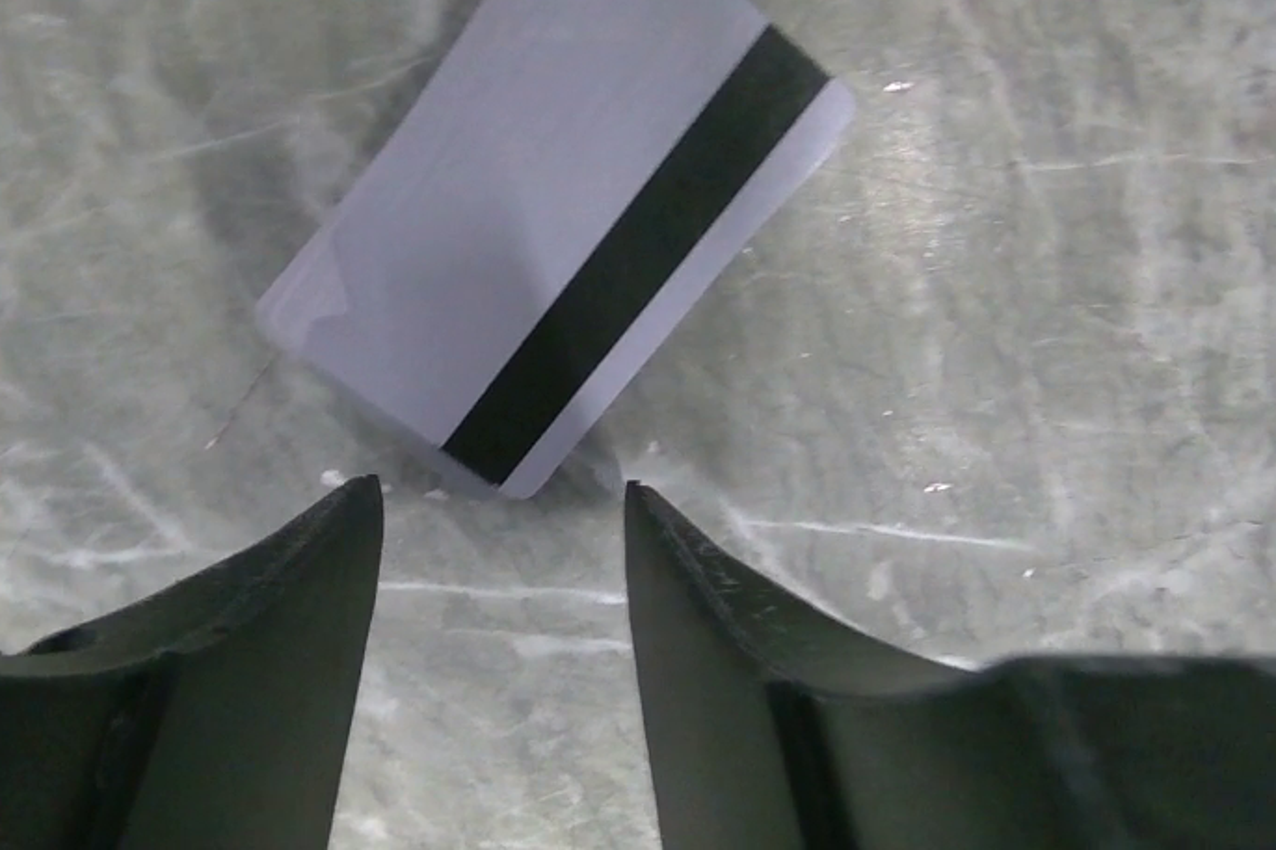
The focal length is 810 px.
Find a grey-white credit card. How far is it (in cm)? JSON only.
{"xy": [622, 123], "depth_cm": 12.3}
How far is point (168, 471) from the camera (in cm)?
15.9
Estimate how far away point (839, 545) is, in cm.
16.3
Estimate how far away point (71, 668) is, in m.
0.064
